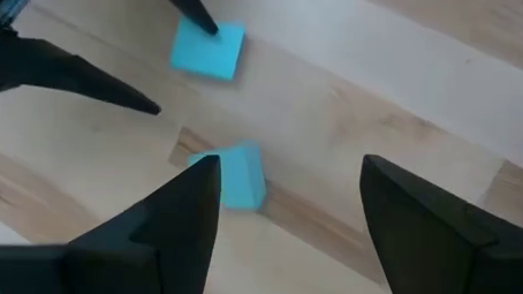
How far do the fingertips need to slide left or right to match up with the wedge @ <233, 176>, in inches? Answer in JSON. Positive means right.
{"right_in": -0.9}
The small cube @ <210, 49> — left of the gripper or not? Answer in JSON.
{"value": true}
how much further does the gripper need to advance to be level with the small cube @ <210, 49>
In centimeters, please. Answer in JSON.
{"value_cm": 10.9}
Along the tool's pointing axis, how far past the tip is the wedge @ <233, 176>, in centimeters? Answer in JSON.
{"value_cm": 6.4}
